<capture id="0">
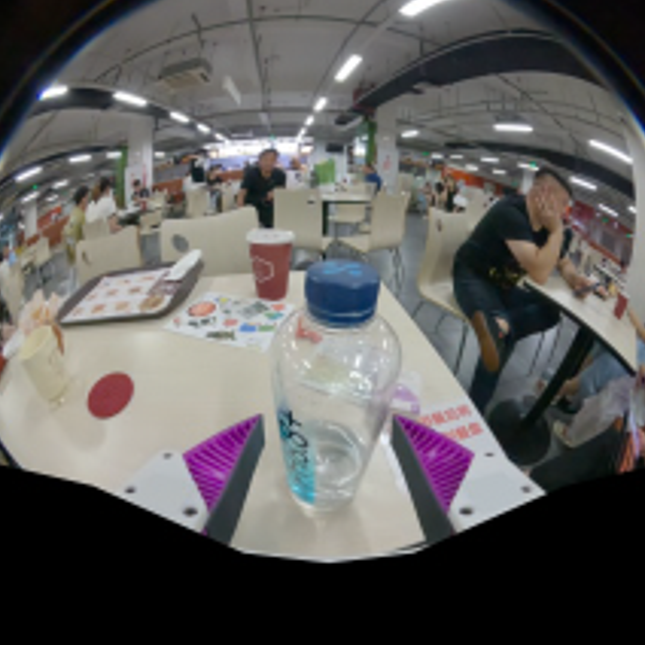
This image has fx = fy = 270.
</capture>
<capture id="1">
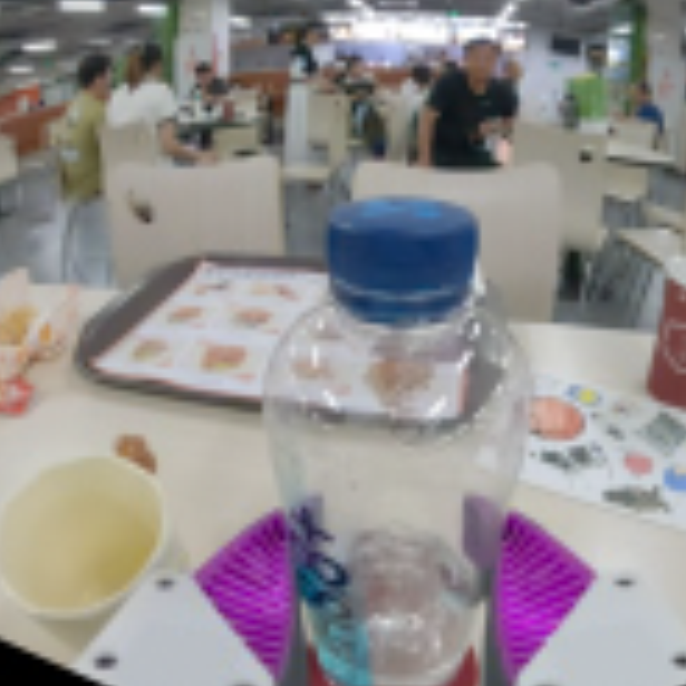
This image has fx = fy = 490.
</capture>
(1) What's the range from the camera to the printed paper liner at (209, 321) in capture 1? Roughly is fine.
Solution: Roughly 53 cm.
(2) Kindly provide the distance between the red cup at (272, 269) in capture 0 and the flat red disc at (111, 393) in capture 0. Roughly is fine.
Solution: 35 cm or so.
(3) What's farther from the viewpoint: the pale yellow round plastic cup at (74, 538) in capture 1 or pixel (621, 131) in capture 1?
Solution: Pixel (621, 131) in capture 1, by depth.
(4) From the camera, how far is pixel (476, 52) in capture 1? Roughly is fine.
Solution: Looks like 211 cm.
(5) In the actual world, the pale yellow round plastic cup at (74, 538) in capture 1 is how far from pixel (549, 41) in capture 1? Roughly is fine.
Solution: Roughly 778 cm in a straight line.
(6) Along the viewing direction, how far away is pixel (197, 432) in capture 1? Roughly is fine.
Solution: Estimated at 38 cm.
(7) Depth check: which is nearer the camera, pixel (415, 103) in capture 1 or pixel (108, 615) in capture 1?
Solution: Pixel (108, 615) in capture 1, I think.
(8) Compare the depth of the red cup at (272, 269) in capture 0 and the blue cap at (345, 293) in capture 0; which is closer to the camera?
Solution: It's the blue cap.
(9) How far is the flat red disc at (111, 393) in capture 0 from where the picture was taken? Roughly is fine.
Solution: Around 27 cm.
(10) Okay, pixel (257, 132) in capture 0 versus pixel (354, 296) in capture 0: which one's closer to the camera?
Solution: Pixel (354, 296) in capture 0, it seems.
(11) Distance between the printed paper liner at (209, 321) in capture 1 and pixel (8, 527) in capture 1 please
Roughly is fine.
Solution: That's roughly 37 cm.
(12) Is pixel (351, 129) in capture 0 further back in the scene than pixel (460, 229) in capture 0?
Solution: Yep
